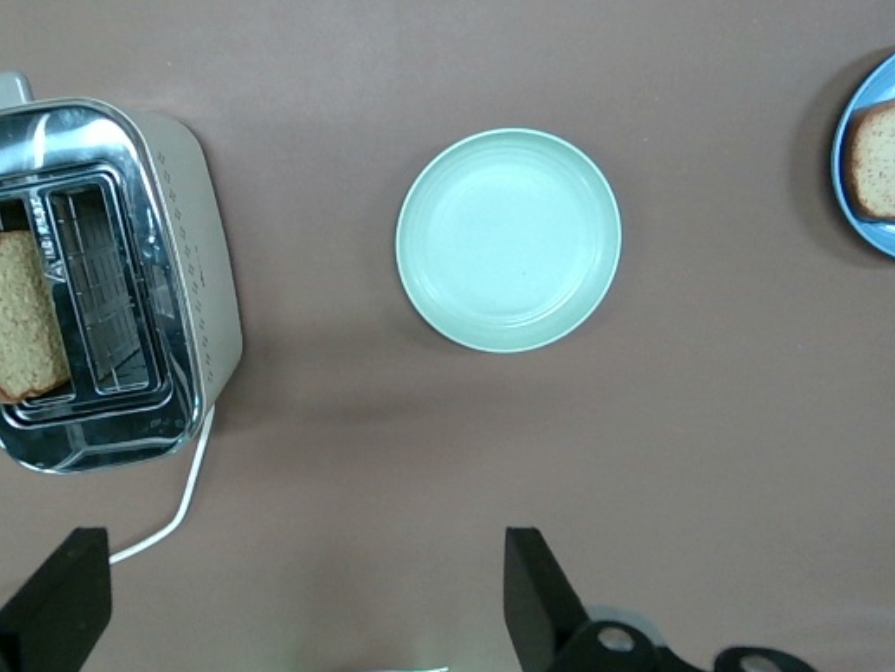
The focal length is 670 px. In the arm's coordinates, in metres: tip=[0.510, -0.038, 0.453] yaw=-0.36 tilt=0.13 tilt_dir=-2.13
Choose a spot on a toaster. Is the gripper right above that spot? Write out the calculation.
Toaster: pixel (180, 264)
Spot straight below the gripper: (352, 249)
Gap right in the picture ≈ -0.111 m
Gap up in the picture ≈ 0.019 m (as if seen from straight overhead; perspective puts the point's pixel below the landing spot)
Picture right, in the arm's axes = (cos(yaw), sin(yaw)) = (cos(-0.36), sin(-0.36)) = (0.936, -0.352)
Picture up, in the arm's axes = (-sin(yaw), cos(yaw)) = (0.352, 0.936)
Move = gap right × picture right + gap up × picture up = -0.111 × (0.936, -0.352) + 0.019 × (0.352, 0.936) = (-0.097, 0.057) m
Goal = tip + move = (0.510, -0.038) + (-0.097, 0.057) = (0.413, 0.019) m
Distance to move = √((-0.097)² + 0.057²) = 0.113 m
Lined up (within 0.02 m)? 0.113 ≥ 0.02, so no
